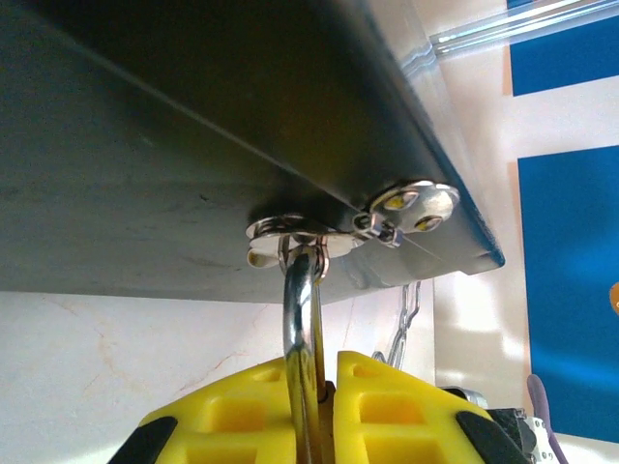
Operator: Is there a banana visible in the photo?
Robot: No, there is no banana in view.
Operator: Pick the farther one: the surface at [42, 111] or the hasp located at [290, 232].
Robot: The hasp located at [290, 232] is the farther one.
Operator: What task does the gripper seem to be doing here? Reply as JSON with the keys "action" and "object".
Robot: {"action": "attaching or removing", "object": "padlock on a metal latch"}
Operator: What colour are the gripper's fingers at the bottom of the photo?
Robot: Bright yellow
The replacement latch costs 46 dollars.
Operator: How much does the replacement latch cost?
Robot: 46 dollars
